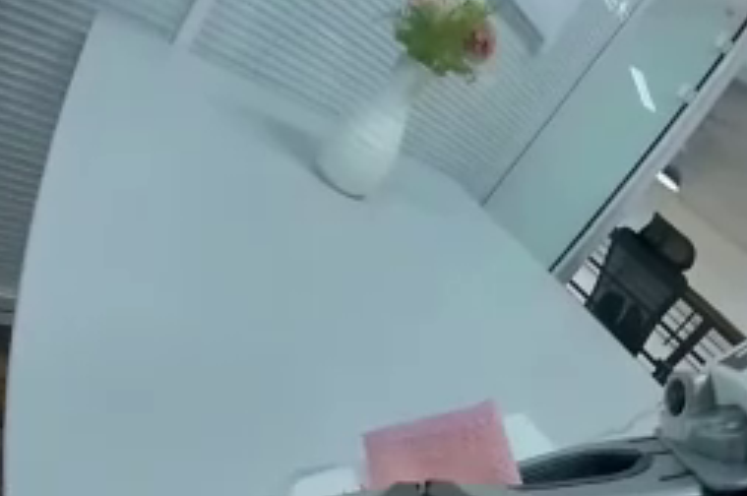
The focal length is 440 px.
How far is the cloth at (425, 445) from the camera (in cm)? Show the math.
Actual span ≈ 6.4 cm
Edges: (363, 447), (508, 444)
Apparent span = √((508 - 363)² + (447 - 444)²) = 145 px
Depth = focal length × actual span / apparent span = 440 × 6.4 / 145 = 19.4 cm
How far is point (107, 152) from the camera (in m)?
0.329
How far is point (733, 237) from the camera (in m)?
4.277
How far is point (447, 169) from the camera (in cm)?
142.8
